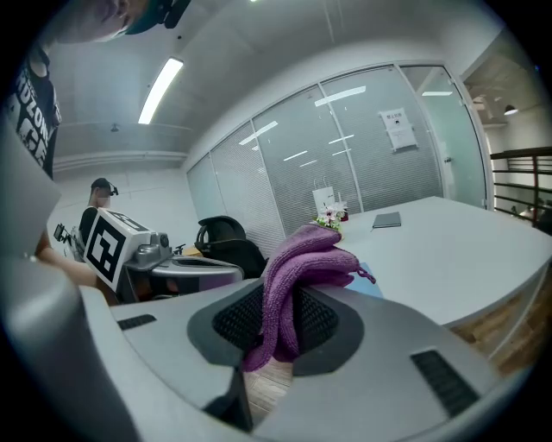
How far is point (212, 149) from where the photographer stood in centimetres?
240.6

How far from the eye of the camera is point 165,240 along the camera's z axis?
0.493ft

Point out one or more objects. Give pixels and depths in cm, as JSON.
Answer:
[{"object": "cloth", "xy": [297, 268], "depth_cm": 9.0}]

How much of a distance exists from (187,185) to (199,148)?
1.10m

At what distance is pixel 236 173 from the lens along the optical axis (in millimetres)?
2225

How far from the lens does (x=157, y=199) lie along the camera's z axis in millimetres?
2453

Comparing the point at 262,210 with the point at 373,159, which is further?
the point at 262,210

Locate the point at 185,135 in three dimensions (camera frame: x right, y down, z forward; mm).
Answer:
(-2460, -2190, 2742)

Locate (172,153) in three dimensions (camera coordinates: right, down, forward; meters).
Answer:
(-2.657, -1.622, 2.565)

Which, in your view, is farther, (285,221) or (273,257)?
(285,221)

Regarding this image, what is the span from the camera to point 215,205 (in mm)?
2658

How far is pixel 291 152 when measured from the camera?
1.71 metres

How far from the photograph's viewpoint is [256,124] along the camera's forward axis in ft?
6.02

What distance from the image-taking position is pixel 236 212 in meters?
2.39

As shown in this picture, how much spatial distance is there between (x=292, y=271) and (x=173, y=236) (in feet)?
11.57

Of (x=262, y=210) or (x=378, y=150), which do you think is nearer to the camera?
(x=378, y=150)

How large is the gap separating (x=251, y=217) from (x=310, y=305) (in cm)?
222.1

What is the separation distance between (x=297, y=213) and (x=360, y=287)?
158.8cm
